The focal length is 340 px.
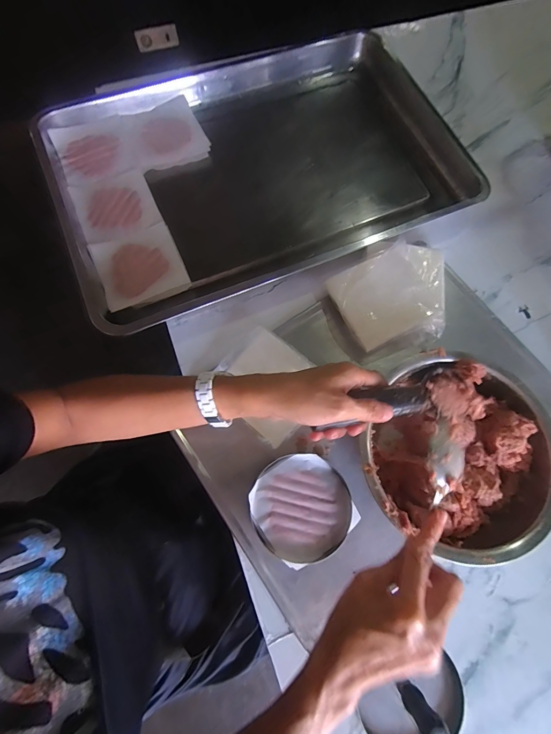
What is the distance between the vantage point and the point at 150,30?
47.02 inches

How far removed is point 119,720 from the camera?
0.22m

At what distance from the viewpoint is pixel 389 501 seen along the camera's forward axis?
33.6cm

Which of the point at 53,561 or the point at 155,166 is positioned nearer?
the point at 53,561

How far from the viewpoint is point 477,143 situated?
22.53 inches

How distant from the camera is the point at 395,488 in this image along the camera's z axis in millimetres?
395

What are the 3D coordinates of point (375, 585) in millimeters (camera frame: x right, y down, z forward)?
(79, 172, 265)

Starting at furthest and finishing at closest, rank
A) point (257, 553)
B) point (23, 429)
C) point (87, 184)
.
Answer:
point (87, 184)
point (257, 553)
point (23, 429)

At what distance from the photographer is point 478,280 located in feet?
1.65

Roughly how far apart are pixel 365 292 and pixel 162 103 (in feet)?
1.47

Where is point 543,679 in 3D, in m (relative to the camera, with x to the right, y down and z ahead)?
(0.288, 0.335, 0.362)

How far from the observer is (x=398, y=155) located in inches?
22.13

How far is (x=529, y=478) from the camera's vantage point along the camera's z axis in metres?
0.38

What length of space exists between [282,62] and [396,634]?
790mm

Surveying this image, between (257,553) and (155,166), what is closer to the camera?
(257,553)

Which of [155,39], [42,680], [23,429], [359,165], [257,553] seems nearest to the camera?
[42,680]

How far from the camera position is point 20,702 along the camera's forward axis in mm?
184

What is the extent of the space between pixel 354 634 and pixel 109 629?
0.18m

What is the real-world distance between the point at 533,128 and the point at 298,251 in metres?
0.49

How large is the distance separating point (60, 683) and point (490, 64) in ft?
3.34

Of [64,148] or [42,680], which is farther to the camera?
[64,148]

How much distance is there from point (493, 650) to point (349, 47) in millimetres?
890

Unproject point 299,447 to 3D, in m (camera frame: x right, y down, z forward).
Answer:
(0.030, 0.100, 0.419)
